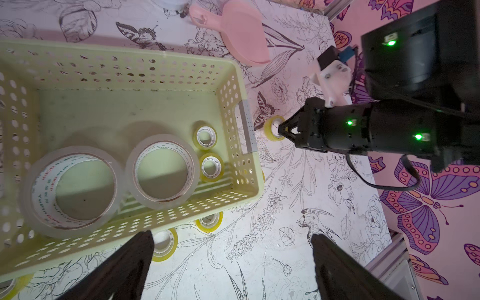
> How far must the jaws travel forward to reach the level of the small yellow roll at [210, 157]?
19.8 cm or so.
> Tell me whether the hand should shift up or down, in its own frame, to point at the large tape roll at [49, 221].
In the gripper frame, the vertical direction toward the large tape roll at [49, 221] is down.
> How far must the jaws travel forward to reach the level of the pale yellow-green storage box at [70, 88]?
19.2 cm or so.
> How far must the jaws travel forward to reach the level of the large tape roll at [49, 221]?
6.7 cm or so.
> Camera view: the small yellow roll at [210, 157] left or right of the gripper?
Pretty sure it's left.
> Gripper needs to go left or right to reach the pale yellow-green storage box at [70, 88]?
Easy: left.
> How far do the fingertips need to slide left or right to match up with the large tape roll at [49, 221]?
Around 20.1 cm to the left.
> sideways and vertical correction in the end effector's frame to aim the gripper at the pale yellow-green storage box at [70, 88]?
It's 23.5 cm to the left and 5.0 cm up.
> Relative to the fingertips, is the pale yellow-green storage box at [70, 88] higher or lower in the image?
In the image, the pale yellow-green storage box at [70, 88] appears higher than the fingertips.
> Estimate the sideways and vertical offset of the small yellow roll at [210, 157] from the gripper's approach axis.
To line the gripper up with the small yellow roll at [210, 157] in its own frame, it should move 3.9 cm to the left and 6.4 cm down.
